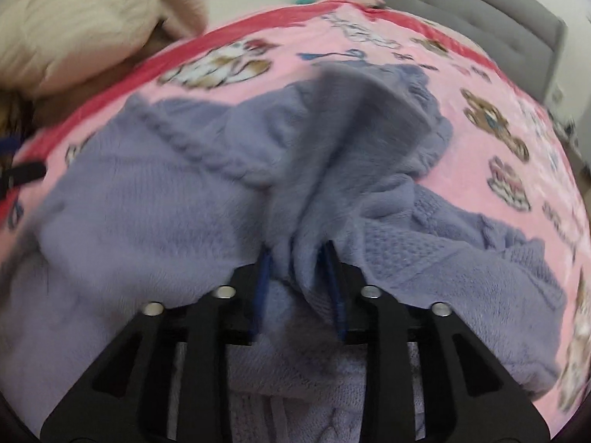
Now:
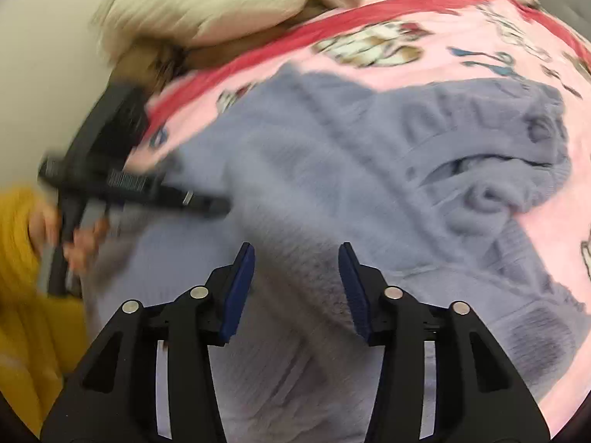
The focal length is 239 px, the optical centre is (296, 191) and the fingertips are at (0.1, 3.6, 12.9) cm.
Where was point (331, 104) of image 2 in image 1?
[186, 128]
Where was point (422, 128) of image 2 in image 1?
[290, 128]
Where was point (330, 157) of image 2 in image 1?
[197, 184]
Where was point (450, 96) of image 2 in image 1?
[312, 91]
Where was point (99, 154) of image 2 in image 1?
out of view
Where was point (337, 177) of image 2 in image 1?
[209, 204]
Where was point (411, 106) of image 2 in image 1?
[272, 110]
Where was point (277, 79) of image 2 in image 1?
[125, 114]
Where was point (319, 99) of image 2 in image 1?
[172, 124]
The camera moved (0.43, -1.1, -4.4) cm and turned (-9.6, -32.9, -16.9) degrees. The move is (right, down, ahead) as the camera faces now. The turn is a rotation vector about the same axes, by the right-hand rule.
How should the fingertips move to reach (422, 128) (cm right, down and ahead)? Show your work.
Same point in image 1: (290, 128)
Lens distortion: too large to triangulate
Estimated depth ≈ 22.4 cm
Right of the camera ≈ 13.6 cm
Down from the camera ≈ -6.8 cm
Offset = (right, down, depth) − fingertips = (13.6, -6.8, 22.4) − (0.1, 3.6, 12.9) = (13.5, -10.4, 9.5) cm
Between the fingers? no
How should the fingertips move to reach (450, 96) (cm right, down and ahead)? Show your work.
Same point in image 1: (312, 91)
Lens distortion: too large to triangulate
Estimated depth ≈ 21.4 cm
Right of the camera ≈ 17.5 cm
Down from the camera ≈ -10.8 cm
Offset = (right, down, depth) − fingertips = (17.5, -10.8, 21.4) − (0.1, 3.6, 12.9) = (17.4, -14.4, 8.5) cm
Between the fingers? no
